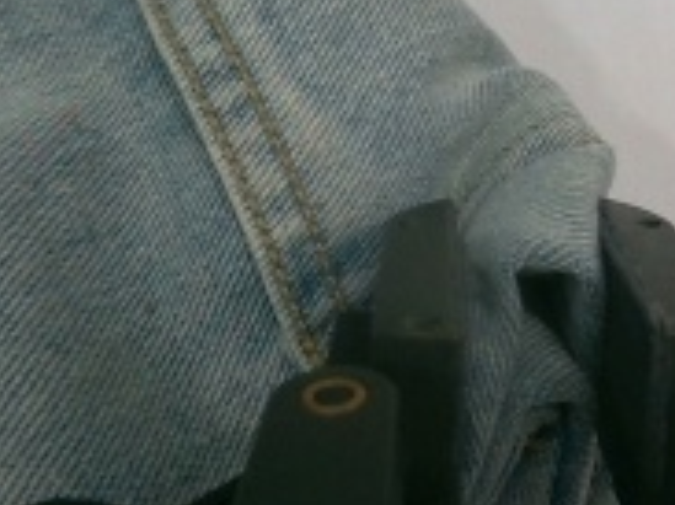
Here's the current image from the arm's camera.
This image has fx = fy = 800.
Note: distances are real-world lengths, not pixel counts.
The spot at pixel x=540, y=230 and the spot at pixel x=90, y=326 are 56 mm apart.
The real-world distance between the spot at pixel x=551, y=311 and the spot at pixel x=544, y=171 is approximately 21 mm.
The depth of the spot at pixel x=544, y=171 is 104 mm.
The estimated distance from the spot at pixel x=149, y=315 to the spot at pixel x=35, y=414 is 17 mm.
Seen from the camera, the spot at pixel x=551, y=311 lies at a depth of 94 mm.
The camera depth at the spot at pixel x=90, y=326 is 104 mm.
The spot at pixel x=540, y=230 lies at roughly 91 mm from the camera.
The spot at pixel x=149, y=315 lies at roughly 107 mm from the camera.
